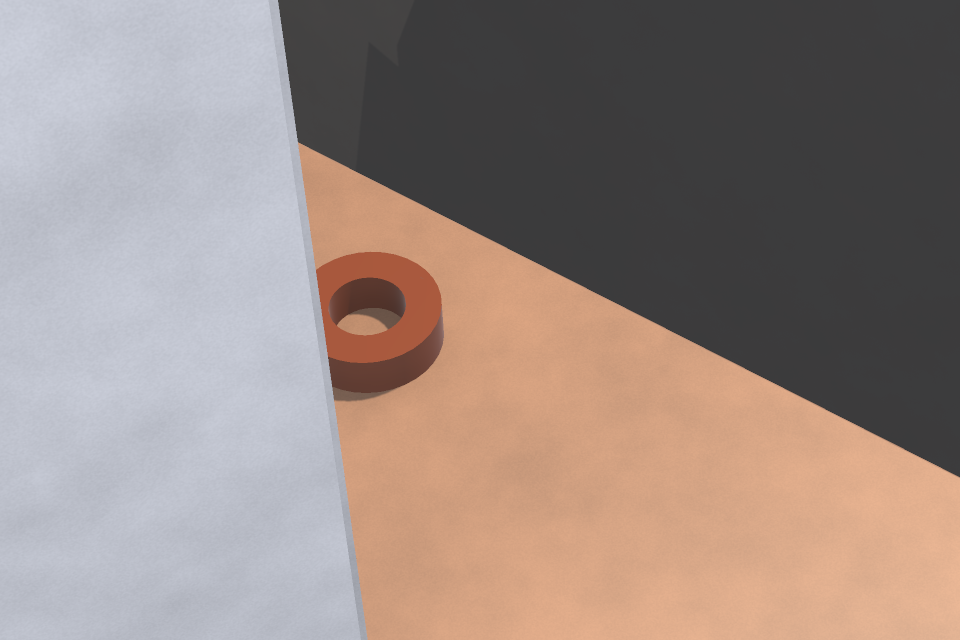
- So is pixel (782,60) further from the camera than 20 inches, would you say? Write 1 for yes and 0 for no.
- 1
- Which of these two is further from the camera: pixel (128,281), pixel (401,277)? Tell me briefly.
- I'd go with pixel (401,277).
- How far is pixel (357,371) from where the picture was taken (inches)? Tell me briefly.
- Depth: 33.6 inches.
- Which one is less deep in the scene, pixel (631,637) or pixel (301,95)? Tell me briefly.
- Pixel (631,637) sits closer.
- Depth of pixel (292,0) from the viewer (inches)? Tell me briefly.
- Close to 58.9 inches.
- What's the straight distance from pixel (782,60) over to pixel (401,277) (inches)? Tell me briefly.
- ~16.9 inches
